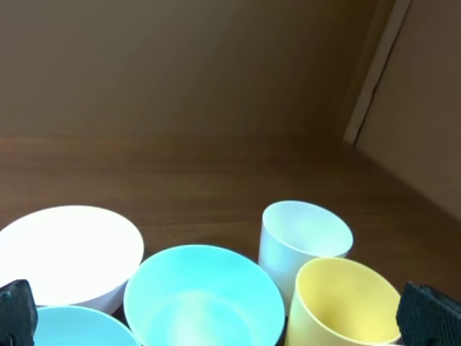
Looking at the picture, is the light blue bowl at pixel [202, 302] to the right or to the left of the fingertips? left
Does 10 inches of forward motion overshoot the light blue bowl at pixel [202, 302], in terms of where the gripper's fingertips end up? yes
